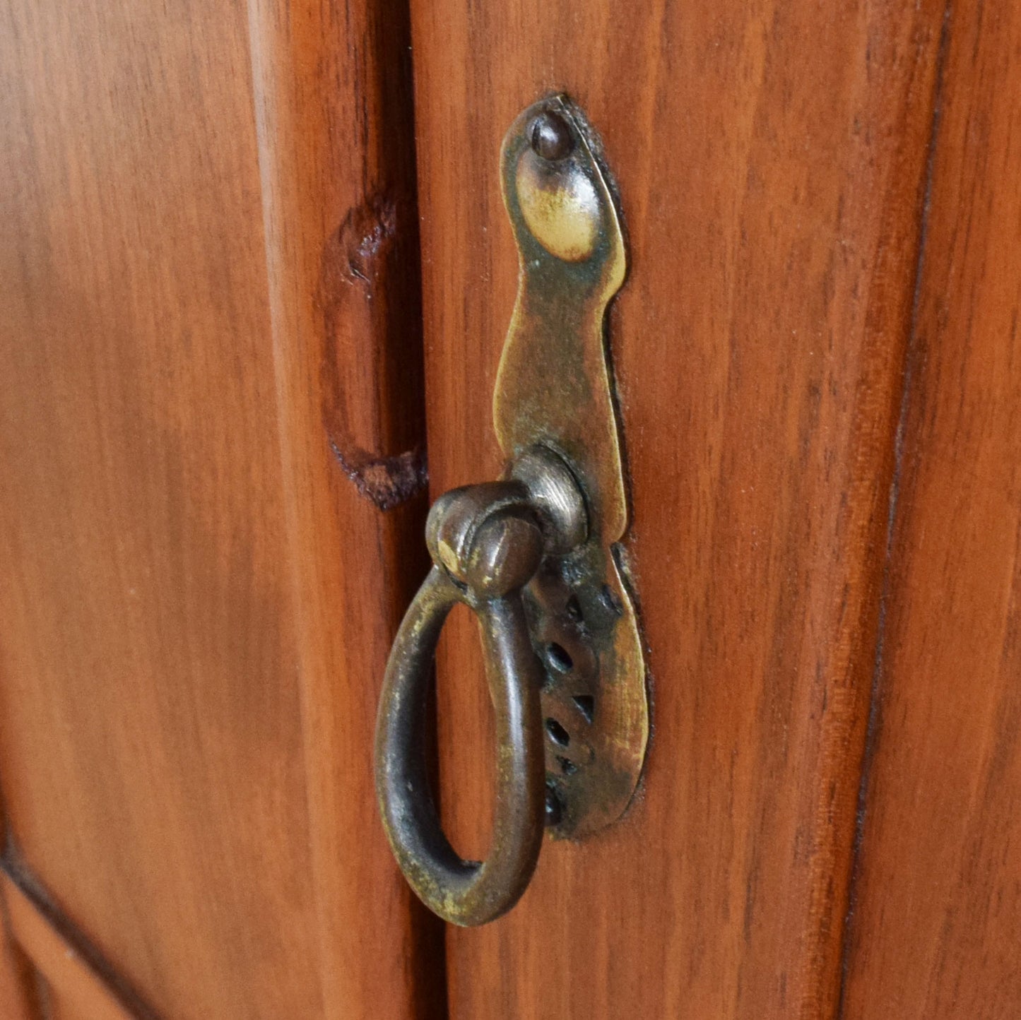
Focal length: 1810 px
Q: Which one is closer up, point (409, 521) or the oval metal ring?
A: the oval metal ring
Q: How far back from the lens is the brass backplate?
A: 0.210 meters
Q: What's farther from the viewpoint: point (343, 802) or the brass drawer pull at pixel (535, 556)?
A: point (343, 802)
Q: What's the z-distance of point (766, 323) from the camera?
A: 0.187 meters
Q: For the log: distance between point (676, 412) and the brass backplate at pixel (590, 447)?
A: 0.014 meters
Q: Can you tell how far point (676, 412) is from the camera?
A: 0.199 meters
